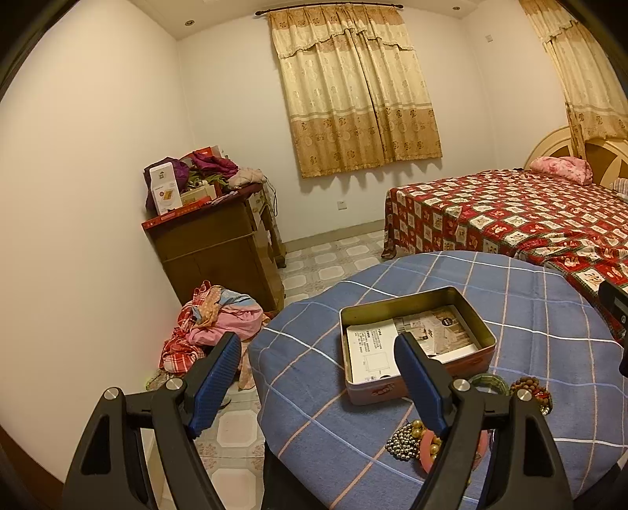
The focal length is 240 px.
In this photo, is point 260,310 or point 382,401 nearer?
point 382,401

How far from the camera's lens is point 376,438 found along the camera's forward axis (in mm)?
216

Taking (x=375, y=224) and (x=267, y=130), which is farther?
(x=375, y=224)

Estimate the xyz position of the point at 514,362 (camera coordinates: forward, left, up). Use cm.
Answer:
(23.7, -28.0, -13.0)

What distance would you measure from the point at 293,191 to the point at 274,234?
51.2cm

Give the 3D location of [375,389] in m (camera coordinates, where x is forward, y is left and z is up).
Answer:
(0.251, -0.068, -0.139)

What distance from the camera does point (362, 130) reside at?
6.548 feet

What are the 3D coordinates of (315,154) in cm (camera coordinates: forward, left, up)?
(208.2, 1.1, 108.2)

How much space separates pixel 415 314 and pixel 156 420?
0.406 metres

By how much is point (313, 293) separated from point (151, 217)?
1.187 metres

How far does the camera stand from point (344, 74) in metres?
1.727

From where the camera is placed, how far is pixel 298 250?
250.8cm

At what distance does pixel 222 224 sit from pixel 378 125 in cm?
180.7

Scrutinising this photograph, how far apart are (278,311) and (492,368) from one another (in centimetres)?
124.8

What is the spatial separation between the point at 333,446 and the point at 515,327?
331 mm

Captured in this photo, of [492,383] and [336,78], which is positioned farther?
[336,78]

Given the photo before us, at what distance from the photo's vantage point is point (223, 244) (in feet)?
3.913

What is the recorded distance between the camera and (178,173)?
1.154 meters

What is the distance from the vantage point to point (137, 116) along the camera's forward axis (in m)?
0.954

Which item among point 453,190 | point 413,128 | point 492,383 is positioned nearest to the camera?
point 492,383

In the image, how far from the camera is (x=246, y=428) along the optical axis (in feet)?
2.734

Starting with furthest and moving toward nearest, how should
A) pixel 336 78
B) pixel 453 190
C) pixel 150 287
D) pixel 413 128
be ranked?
pixel 413 128
pixel 336 78
pixel 453 190
pixel 150 287

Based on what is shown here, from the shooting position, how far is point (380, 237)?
7.700ft
